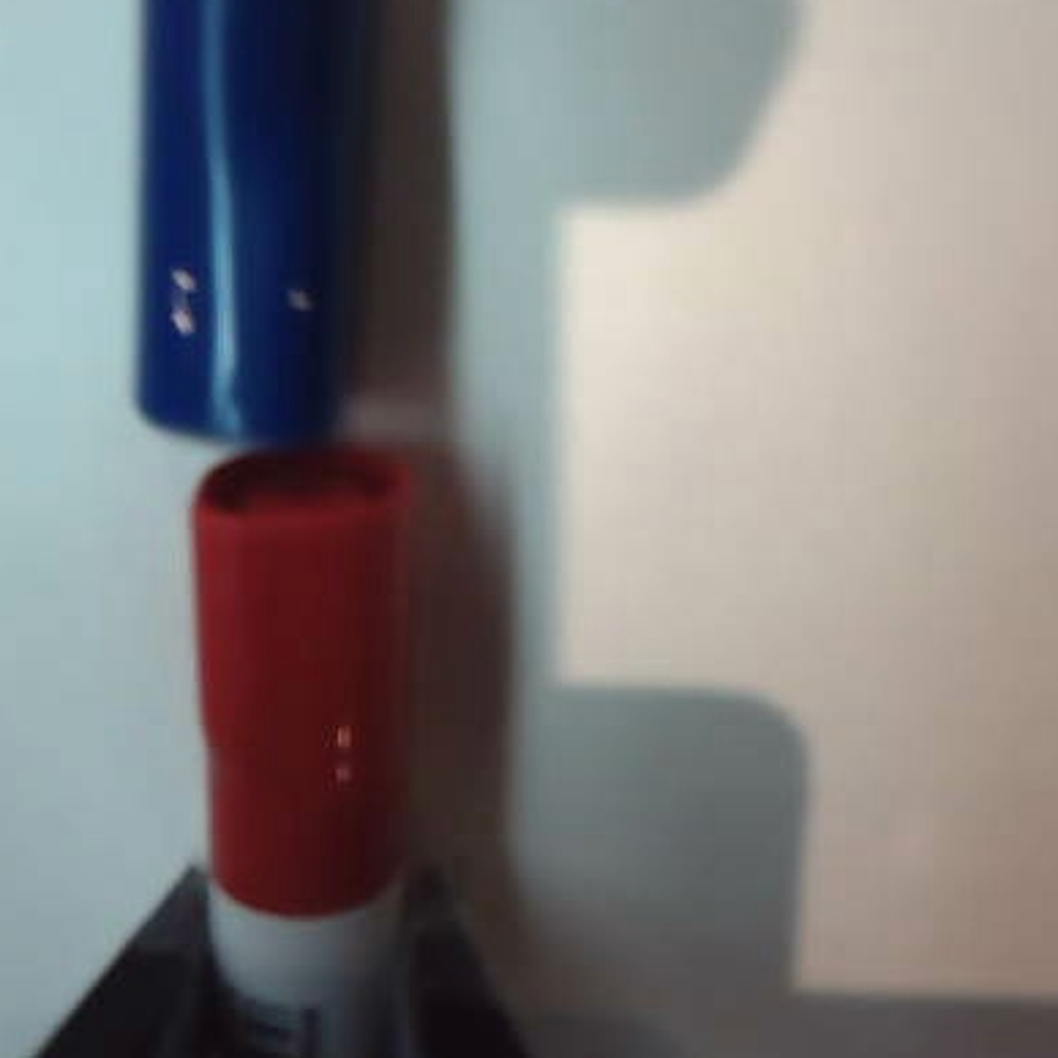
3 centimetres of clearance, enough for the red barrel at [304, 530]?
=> Yep.
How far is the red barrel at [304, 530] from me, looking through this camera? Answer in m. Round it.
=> Approx. 0.08 metres.
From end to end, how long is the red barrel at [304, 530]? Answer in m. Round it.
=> Approx. 0.03 metres.
